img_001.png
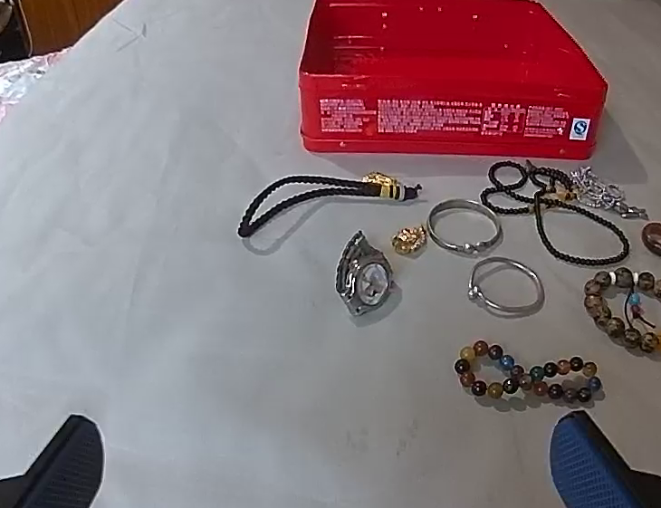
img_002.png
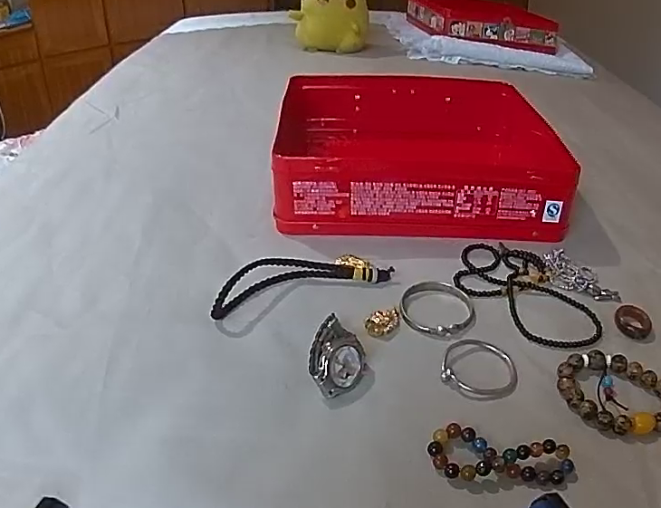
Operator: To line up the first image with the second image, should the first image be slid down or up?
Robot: Down.
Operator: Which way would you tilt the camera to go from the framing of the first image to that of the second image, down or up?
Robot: Up.
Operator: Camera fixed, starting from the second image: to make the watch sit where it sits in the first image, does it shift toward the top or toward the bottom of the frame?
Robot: Toward the top.
